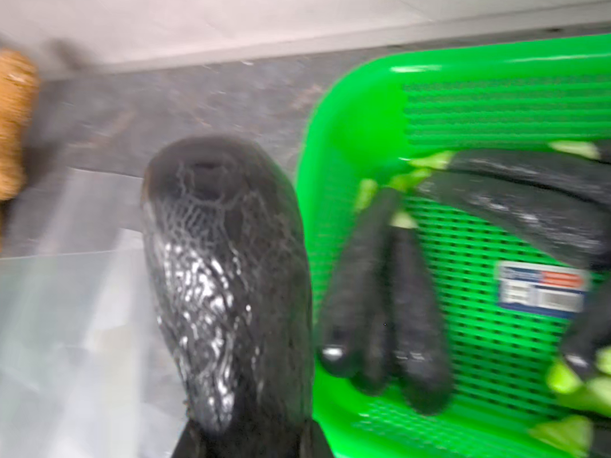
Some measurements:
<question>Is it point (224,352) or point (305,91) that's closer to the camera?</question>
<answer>Closer: point (224,352)</answer>
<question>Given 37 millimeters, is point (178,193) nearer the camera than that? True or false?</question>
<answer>False</answer>
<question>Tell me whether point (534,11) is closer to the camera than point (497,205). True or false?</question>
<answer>False</answer>
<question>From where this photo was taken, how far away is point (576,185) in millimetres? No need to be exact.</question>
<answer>Roughly 295 millimeters.</answer>
